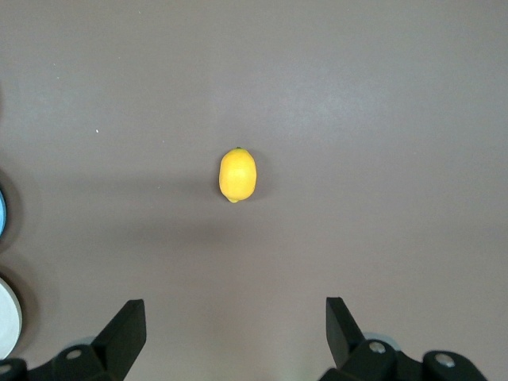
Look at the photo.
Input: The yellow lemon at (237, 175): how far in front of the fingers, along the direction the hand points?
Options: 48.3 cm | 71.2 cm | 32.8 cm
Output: 32.8 cm
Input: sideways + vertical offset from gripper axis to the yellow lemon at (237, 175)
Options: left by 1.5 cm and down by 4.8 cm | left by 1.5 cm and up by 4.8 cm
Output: left by 1.5 cm and up by 4.8 cm
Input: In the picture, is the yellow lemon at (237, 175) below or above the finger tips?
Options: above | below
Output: above
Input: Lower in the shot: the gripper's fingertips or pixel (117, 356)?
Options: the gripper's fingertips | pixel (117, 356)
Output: pixel (117, 356)
